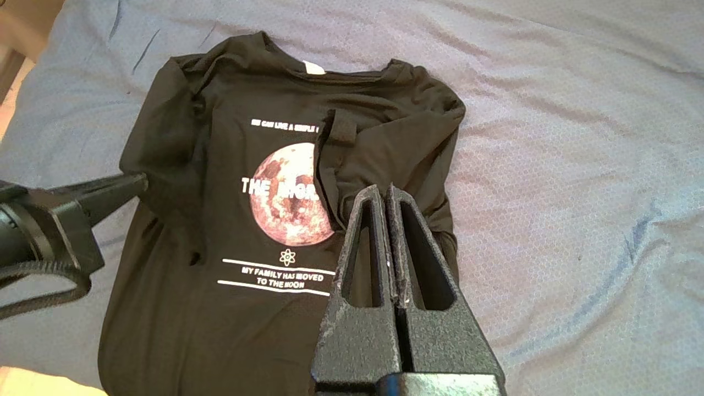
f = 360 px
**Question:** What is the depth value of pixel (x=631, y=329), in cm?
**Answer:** 43.4 centimeters

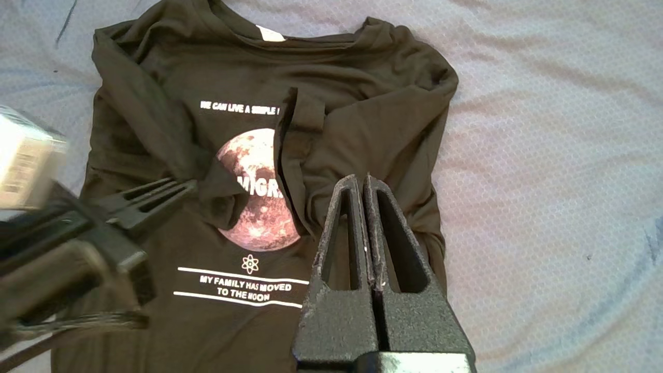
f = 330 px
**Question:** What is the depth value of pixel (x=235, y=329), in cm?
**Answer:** 36.1 centimeters

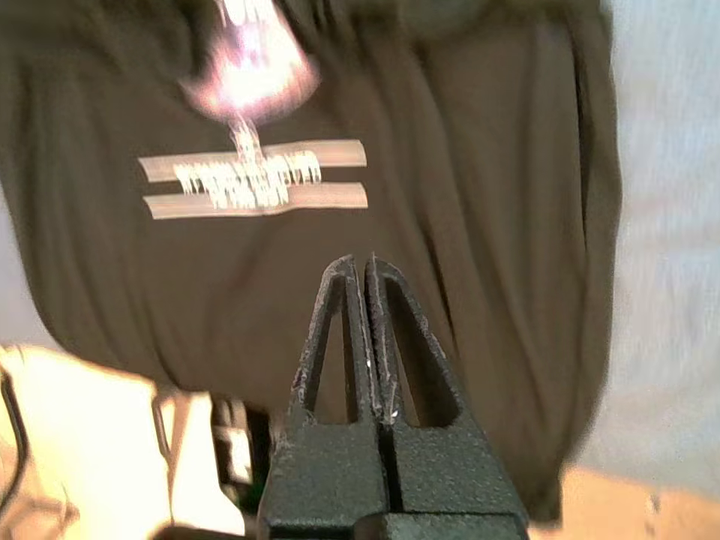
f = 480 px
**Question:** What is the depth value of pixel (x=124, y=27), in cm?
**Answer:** 30.2 centimeters

